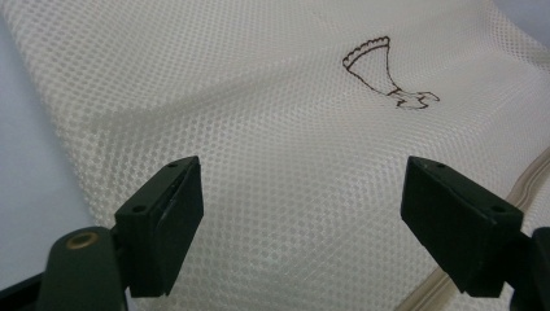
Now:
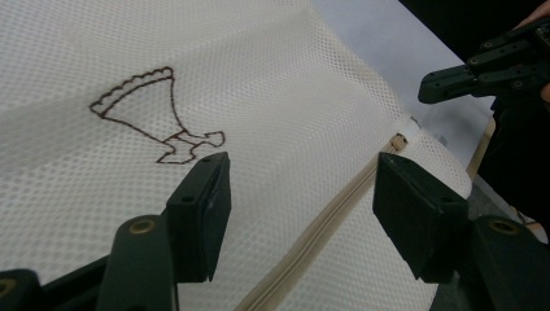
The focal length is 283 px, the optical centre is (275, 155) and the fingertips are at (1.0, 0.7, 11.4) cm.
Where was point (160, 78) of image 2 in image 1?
[381, 45]
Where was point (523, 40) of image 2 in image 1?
out of view
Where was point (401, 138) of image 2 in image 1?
out of view
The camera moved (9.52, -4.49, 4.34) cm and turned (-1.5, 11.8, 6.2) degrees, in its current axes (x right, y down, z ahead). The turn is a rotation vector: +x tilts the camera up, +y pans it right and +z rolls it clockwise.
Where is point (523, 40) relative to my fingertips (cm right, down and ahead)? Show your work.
In image 1: out of view, so can't triangulate
Estimated depth ≈ 23.0 cm
Right of the camera ≈ 20.4 cm
Down from the camera ≈ -9.5 cm
From the fingertips = (right, down, depth) − fingertips = (20.4, -9.5, 23.0) − (1.0, 0.7, 11.4) = (19.4, -10.2, 11.6) cm
If I closed now, would that point be between the fingertips? no
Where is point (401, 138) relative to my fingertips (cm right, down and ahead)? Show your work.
In image 1: out of view, so can't triangulate
Estimated depth ≈ 25.0 cm
Right of the camera ≈ 11.3 cm
Down from the camera ≈ -1.6 cm
From the fingertips = (right, down, depth) − fingertips = (11.3, -1.6, 25.0) − (1.0, 0.7, 11.4) = (10.3, -2.3, 13.6) cm
If I closed now, would that point be between the fingertips? no
